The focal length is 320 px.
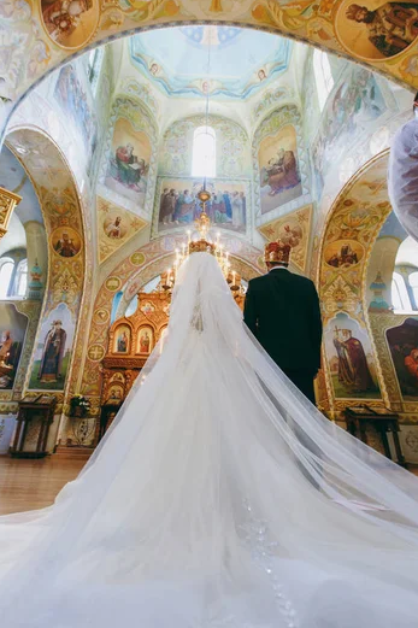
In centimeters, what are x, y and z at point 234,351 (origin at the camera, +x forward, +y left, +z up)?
(201, -16, -24)

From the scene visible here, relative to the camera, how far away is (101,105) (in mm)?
9125

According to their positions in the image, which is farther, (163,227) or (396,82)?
(163,227)

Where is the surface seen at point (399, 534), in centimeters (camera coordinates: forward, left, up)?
(131, -77, -90)

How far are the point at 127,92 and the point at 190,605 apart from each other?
12.4 metres

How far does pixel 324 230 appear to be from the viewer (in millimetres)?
8383

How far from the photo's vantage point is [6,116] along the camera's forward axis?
4359 mm

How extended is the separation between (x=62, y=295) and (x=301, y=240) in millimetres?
7089

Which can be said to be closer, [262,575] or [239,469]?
[262,575]

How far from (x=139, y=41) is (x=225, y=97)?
330 centimetres

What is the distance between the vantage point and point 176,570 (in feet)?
3.74

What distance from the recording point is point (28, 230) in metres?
8.69

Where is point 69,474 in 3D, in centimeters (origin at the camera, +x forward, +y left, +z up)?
(469, 208, -238)

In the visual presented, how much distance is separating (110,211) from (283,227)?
5.18 metres

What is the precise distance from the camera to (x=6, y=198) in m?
4.03

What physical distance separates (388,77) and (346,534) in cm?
612

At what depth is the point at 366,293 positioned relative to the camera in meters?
9.19

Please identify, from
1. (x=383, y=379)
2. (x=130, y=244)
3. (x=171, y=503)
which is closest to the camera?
(x=171, y=503)

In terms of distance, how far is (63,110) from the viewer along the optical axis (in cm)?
691

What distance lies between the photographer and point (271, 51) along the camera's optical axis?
10772 mm

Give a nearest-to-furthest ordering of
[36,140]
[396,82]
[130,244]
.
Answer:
[396,82]
[36,140]
[130,244]

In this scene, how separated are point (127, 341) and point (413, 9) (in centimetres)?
848

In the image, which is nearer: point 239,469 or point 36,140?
point 239,469
